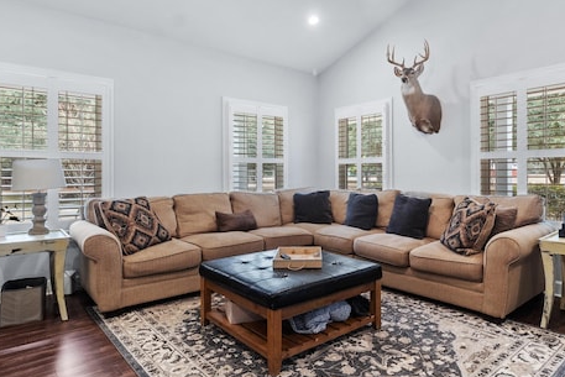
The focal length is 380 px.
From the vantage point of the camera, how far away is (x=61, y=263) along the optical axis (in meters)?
3.24

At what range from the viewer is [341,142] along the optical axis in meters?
5.42

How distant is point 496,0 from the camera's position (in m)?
3.63

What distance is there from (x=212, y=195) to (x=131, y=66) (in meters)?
1.64

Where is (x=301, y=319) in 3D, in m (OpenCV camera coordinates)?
(0.13, 0.85, 2.48)

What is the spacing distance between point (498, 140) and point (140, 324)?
3677 millimetres

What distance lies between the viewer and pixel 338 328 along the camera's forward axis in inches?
99.4

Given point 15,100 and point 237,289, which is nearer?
point 237,289

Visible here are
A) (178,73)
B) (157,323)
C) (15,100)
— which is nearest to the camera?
(157,323)

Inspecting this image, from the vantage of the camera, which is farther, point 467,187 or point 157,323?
point 467,187

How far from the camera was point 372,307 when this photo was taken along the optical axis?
107 inches

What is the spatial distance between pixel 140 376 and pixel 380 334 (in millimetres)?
1535

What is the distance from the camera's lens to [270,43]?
487 centimetres

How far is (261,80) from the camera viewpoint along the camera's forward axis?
17.2 feet

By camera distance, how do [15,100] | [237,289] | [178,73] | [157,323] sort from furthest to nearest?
[178,73], [15,100], [157,323], [237,289]

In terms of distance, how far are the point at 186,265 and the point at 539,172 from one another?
341 cm

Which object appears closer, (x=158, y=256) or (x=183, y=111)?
(x=158, y=256)

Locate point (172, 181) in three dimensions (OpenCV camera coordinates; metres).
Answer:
(-1.26, -0.09, 4.60)

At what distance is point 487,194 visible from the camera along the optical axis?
3803 mm

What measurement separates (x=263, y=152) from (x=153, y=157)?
1.45 m

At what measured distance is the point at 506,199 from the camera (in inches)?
132

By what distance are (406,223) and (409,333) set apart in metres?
1.37

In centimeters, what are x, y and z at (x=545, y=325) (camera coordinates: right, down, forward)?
(192, 100, 261)
